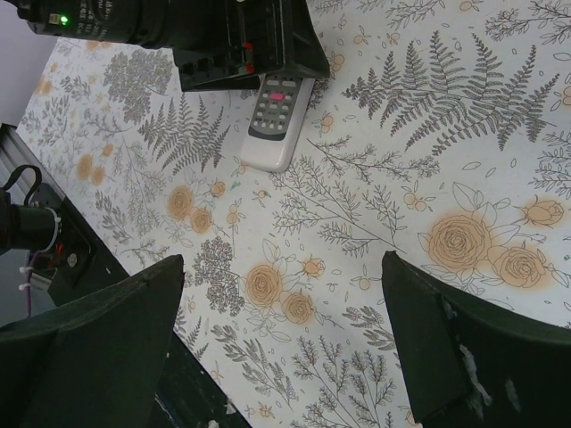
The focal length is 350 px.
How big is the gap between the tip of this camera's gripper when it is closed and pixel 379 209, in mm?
159

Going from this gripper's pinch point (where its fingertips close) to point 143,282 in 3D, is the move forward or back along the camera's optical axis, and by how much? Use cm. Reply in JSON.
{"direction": "back", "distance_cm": 4.0}

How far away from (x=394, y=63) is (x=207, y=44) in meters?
0.157

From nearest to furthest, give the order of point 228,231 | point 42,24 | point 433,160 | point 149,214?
1. point 42,24
2. point 433,160
3. point 228,231
4. point 149,214

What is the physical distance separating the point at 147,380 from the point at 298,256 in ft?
0.703

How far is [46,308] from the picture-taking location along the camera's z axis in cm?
51.0

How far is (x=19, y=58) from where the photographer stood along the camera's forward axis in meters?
0.623

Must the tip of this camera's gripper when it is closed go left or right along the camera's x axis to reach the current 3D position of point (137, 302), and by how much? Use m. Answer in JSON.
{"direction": "left", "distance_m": 0.042}

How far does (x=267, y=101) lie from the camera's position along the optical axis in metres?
0.339

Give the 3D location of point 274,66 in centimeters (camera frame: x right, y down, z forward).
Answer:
(-0.8, -10.4, 24.0)

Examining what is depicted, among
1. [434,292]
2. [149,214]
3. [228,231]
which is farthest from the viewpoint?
[149,214]

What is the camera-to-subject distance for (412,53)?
0.957ft

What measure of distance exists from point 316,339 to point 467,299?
21.8 cm

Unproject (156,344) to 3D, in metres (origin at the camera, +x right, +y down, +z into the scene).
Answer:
(-0.043, 0.042, 0.117)

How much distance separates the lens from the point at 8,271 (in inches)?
23.07

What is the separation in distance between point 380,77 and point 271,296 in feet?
0.714

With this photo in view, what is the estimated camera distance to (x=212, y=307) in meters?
0.356

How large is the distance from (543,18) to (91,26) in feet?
0.986

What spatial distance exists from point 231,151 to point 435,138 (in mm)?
203

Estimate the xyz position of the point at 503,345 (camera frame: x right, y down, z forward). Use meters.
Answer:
(0.042, 0.024, 0.066)

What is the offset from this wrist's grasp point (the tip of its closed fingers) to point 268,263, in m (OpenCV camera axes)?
(-0.014, 0.024, 0.181)

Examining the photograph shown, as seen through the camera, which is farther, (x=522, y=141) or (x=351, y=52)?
(x=351, y=52)

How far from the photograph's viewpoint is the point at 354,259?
11.43 inches

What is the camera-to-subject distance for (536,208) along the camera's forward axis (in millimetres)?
233

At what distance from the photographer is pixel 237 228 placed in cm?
35.5

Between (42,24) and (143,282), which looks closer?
(143,282)
